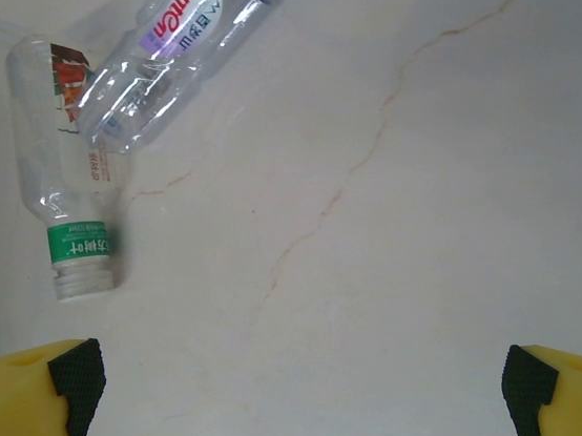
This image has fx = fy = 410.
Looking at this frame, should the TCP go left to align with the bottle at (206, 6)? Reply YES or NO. YES
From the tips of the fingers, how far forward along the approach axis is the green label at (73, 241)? approx. 7.5 inches
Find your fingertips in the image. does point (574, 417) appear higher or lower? lower
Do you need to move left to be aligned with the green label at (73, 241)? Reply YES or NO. YES
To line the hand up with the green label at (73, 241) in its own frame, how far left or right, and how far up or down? left: 6.7 inches; down: 3.2 inches
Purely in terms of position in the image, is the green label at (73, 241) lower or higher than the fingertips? higher
